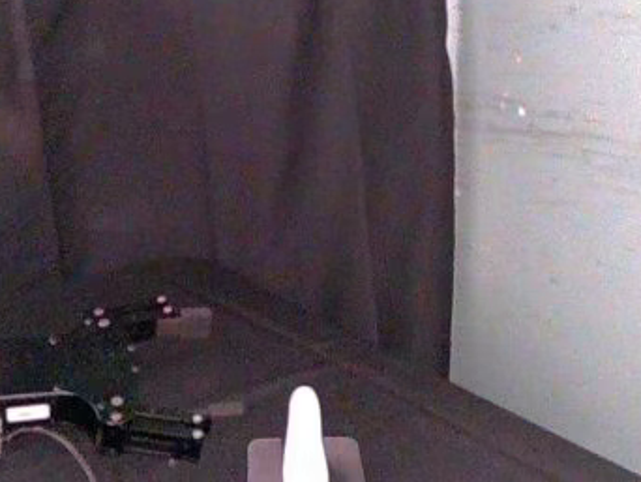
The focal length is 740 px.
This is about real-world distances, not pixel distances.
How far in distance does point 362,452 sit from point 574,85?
48.5cm

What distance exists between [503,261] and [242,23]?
429 millimetres

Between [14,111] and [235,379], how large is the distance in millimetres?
383

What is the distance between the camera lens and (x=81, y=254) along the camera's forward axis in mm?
851

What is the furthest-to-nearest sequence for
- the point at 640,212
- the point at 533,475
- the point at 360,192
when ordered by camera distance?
the point at 360,192 → the point at 640,212 → the point at 533,475

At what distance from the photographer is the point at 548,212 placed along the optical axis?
87.2 centimetres

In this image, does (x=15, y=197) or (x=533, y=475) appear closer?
(x=533, y=475)

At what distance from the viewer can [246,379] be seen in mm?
631

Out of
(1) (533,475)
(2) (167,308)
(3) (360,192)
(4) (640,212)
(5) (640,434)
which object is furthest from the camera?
(3) (360,192)

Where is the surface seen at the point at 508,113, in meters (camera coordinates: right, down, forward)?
(0.220, -0.151, 0.881)

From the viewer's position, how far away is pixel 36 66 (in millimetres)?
754

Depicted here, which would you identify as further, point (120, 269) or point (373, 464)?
point (120, 269)

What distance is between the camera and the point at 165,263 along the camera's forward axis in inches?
35.45

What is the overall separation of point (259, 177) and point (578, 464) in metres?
0.51

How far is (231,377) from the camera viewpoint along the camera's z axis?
0.63m

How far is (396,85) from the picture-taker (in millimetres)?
899

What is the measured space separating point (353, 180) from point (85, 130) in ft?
1.10

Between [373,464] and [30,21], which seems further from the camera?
[30,21]

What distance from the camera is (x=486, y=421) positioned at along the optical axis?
1.874ft

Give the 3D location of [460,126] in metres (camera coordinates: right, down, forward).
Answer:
(0.174, -0.145, 0.941)

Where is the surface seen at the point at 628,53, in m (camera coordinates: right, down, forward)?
(0.309, -0.190, 0.758)

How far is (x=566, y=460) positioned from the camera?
1.719ft

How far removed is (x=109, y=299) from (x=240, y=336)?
180 mm
